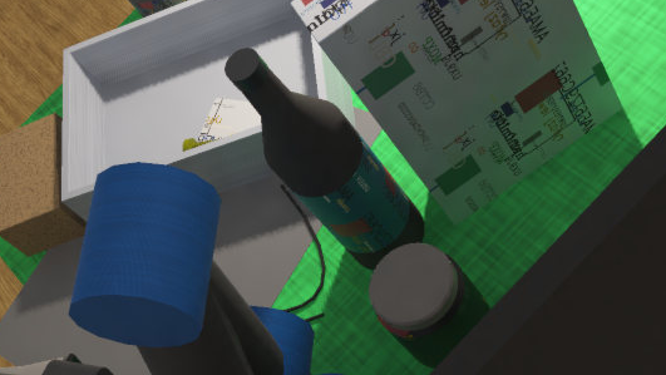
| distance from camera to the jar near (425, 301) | 110 cm |
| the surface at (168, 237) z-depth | 83 cm |
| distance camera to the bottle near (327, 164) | 109 cm |
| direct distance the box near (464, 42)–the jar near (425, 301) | 21 cm |
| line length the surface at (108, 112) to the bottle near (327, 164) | 47 cm |
